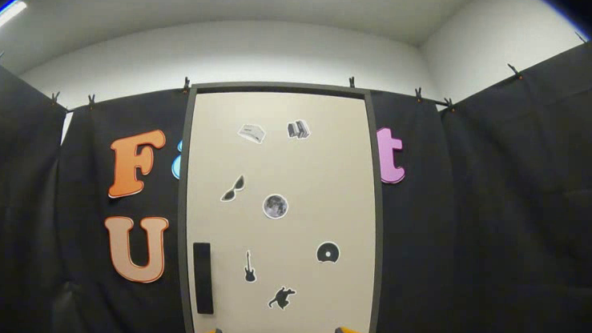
**Question:** Camera-to-handle at pixel (x=203, y=278) range? No need to be exact.
**Answer:** 40 centimeters

**Question:** How much distance separates the camera from the spot at (x=329, y=197)? No need to be exact.
**Answer:** 47 centimeters

**Question:** What's the distance from my viewpoint to the shoe cabinet at pixel (x=282, y=246)? No need to be exact.
**Answer:** 44 centimeters

**Question:** how far between the handle at pixel (x=203, y=278) and the shoe cabinet at pixel (x=282, y=246)
No need to be exact.
**Answer:** 16 centimeters

**Question:** Depth of the spot at (x=430, y=125) from the viewer? No need to be exact.
**Answer:** 127 centimeters

**Question:** Work out how much farther the spot at (x=118, y=67) lies from the camera than the spot at (x=313, y=150) does. No need to be exact.
**Answer:** 69 centimeters

**Question:** Depth reading at the spot at (x=272, y=307)? No need to be exact.
**Answer:** 41 centimeters

**Question:** Could you estimate how far the spot at (x=181, y=71) is from the camera? No need to be exact.
**Answer:** 122 centimeters

